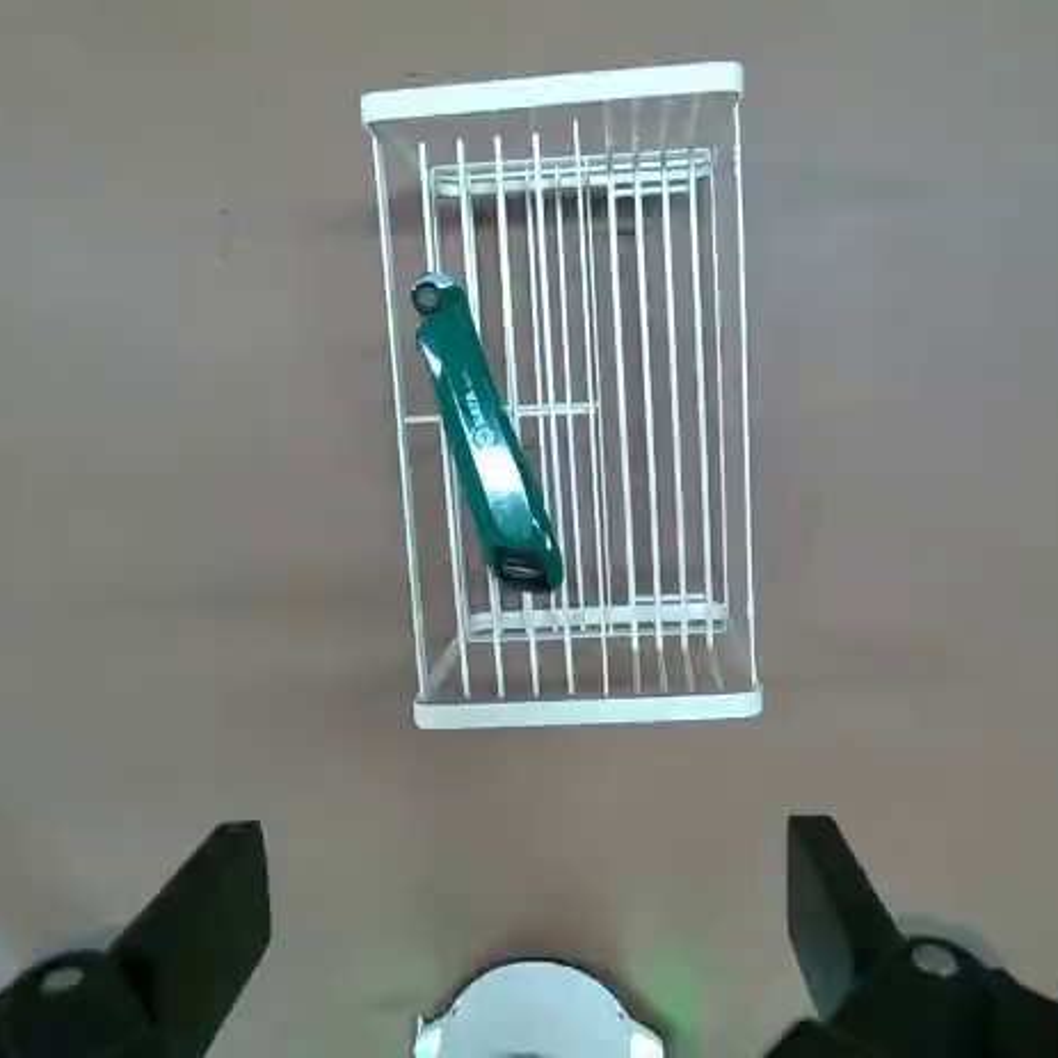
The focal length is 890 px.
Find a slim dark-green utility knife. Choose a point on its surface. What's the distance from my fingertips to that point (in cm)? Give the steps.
Where the fingertips would meet: pixel (534, 823), depth ≈ 15.6 cm
Slim dark-green utility knife: pixel (501, 492), depth ≈ 43.4 cm
Forward = object depth − fingertip depth = 43.4 − 15.6 = 27.8 cm
Right of the fingertips ≈ -3.1 cm
Down from the fingertips ≈ -6.5 cm
Total distance = √(forward² + right² + down²) = √(27.8² + (-3.1)² + (-6.5)²) = 28.7 cm
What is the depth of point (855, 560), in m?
0.605
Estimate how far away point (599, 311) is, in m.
0.589
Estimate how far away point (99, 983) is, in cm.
9.6
